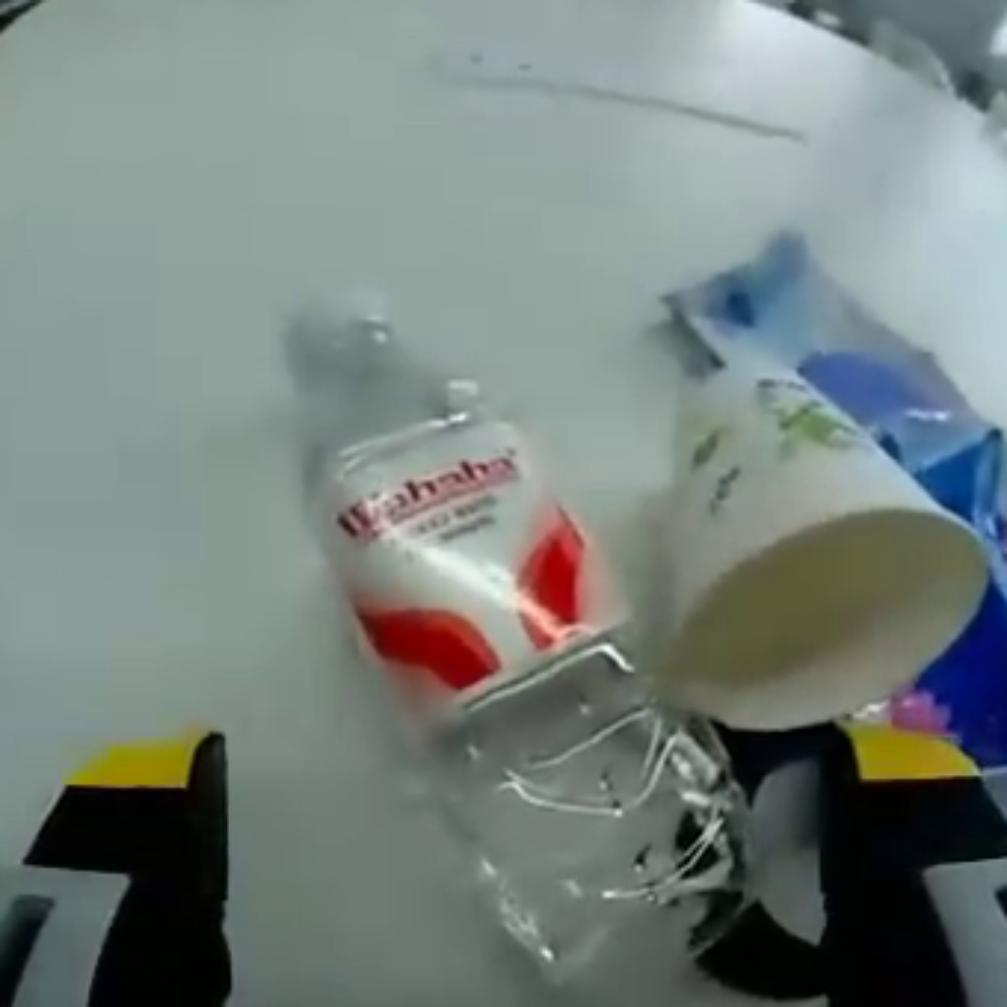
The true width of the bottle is 4.5 cm.
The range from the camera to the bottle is 14.1 cm.
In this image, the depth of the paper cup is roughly 10.8 cm.
